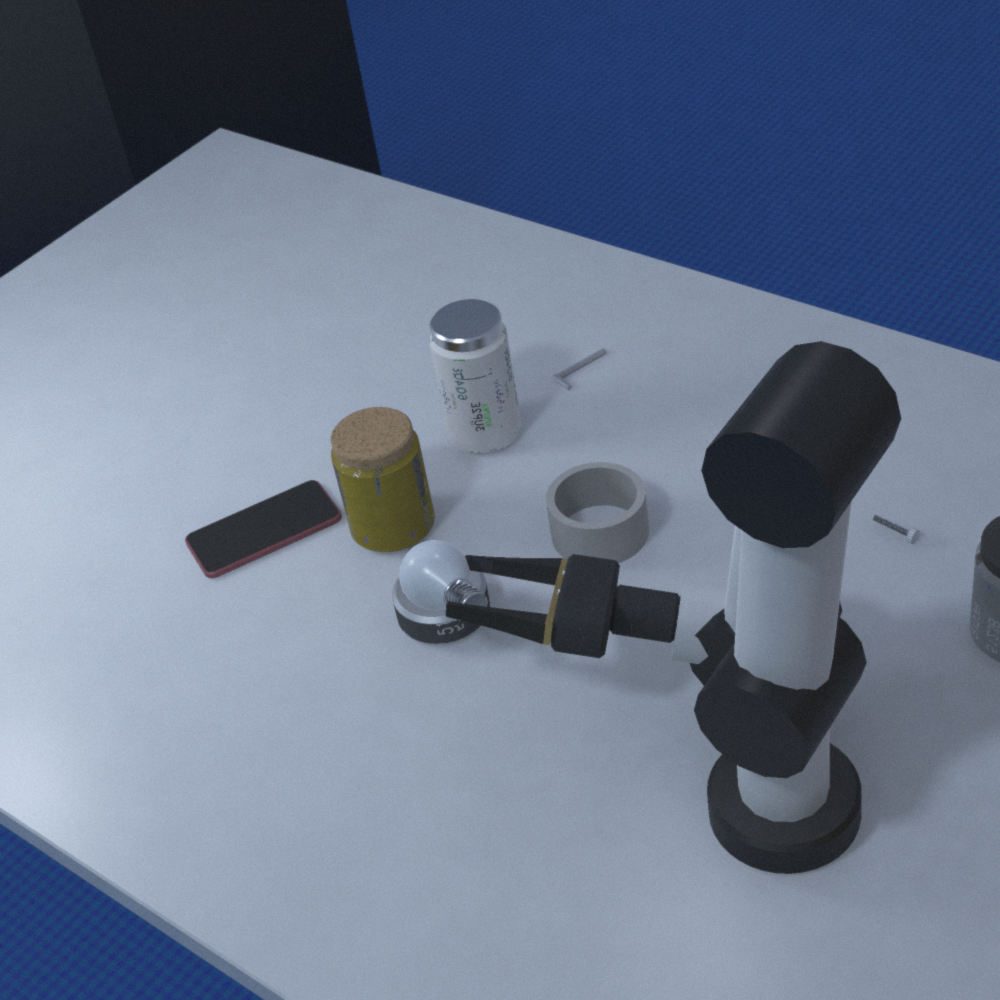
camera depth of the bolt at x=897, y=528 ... 1.5 meters.
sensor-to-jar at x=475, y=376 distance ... 1.6 meters.
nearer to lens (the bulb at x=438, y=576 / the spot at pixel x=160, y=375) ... The bulb at x=438, y=576.
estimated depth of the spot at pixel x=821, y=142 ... 3.6 meters.
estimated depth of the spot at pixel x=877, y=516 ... 1.5 meters.
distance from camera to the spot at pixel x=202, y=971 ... 2.2 meters.
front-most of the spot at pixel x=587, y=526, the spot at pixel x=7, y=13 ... The spot at pixel x=587, y=526.
